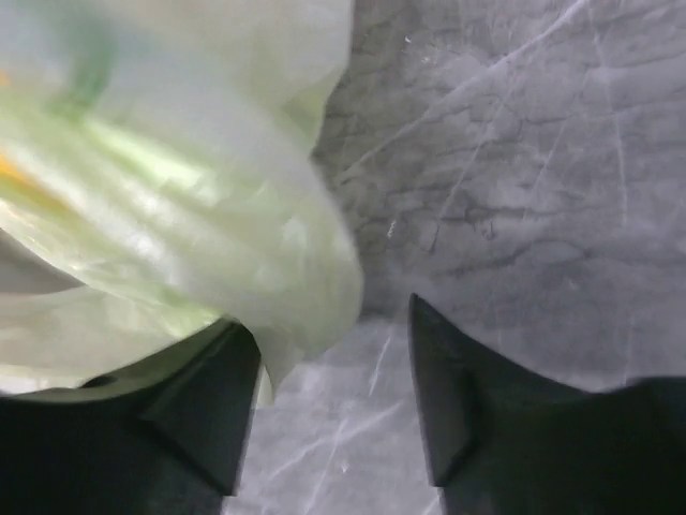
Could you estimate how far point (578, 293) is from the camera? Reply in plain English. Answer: 14 cm, roughly.
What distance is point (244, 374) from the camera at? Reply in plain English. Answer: I'd say 12 cm.
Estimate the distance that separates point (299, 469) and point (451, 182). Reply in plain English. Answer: Somewhere around 16 cm.
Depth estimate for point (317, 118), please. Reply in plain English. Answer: 15 cm.
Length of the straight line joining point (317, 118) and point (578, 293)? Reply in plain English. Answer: Approximately 11 cm.
